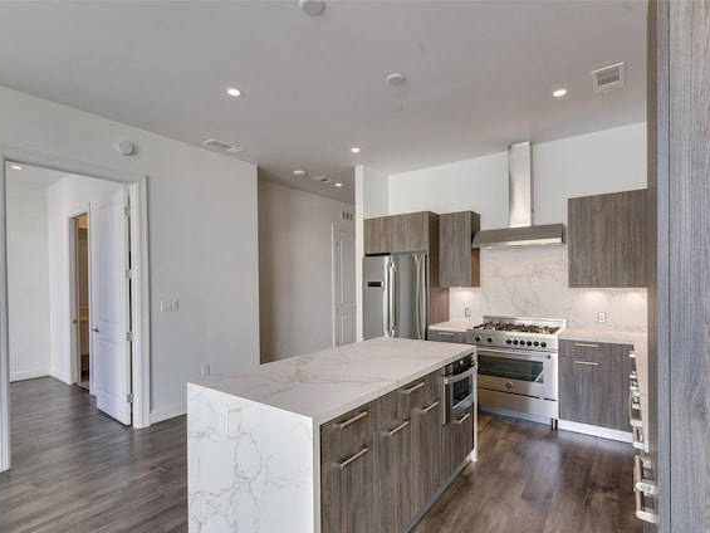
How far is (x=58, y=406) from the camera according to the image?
4478 mm

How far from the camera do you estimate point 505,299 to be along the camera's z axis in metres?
4.36

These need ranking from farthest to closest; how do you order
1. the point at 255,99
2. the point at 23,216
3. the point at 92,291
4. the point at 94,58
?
the point at 23,216 → the point at 92,291 → the point at 255,99 → the point at 94,58

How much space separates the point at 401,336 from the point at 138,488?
297cm

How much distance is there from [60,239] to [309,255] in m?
3.73

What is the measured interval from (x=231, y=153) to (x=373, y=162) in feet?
5.94

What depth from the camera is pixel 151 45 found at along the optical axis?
2419 mm

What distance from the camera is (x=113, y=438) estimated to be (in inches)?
140

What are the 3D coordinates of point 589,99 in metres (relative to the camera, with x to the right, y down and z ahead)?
(2.06, -1.46, 3.04)

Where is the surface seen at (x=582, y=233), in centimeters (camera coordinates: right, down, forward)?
(233, -34, 355)

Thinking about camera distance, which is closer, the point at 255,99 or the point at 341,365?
the point at 341,365

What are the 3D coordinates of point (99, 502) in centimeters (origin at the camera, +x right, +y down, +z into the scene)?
(-174, 162, 253)

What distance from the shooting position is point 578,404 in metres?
3.35

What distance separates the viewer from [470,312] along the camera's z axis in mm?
4649

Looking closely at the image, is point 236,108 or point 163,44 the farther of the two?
point 236,108

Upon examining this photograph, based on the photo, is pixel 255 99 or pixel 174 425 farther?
pixel 174 425

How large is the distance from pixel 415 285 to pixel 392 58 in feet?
8.83

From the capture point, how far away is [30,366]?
5723mm

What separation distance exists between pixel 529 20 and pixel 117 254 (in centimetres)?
432

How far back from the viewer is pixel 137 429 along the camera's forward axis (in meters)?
3.76

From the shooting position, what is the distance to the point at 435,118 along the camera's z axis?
135 inches

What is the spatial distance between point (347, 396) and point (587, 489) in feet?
7.03

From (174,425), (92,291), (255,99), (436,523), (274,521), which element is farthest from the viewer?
(92,291)
